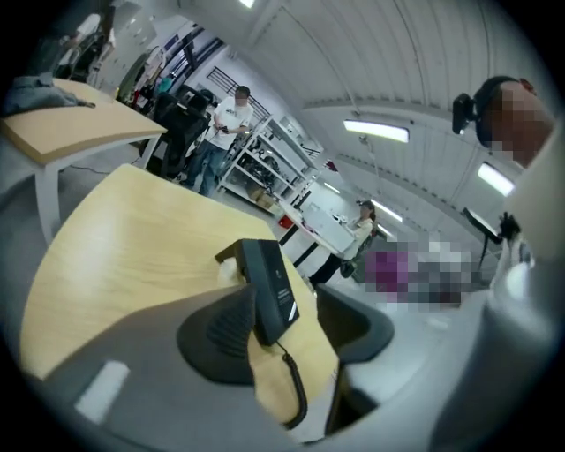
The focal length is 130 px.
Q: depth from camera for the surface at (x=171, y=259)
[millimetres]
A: 201mm
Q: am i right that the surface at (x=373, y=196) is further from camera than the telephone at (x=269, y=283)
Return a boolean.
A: true
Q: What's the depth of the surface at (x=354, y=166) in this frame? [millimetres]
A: 3432mm
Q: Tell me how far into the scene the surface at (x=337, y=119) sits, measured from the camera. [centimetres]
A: 240.7cm
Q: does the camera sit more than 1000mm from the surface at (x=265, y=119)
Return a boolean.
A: true
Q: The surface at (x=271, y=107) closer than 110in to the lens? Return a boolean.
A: false
